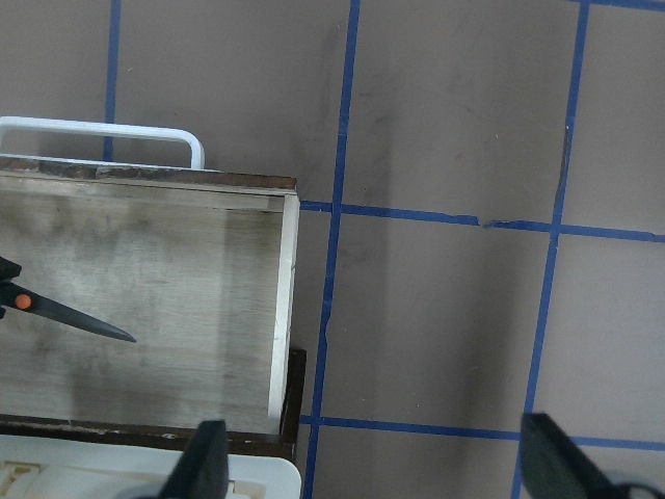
how far do my fingers have to go to hit the scissors at (15, 296), each way
A) left 229 millimetres; up 11 millimetres; forward 166 millimetres B) right 229 millimetres; up 11 millimetres; forward 166 millimetres
Answer:
A)
Distance, please: fingertips to the white bar handle.
A) 545 millimetres B) 371 millimetres C) 1174 millimetres D) 800 millimetres
Answer:
B)
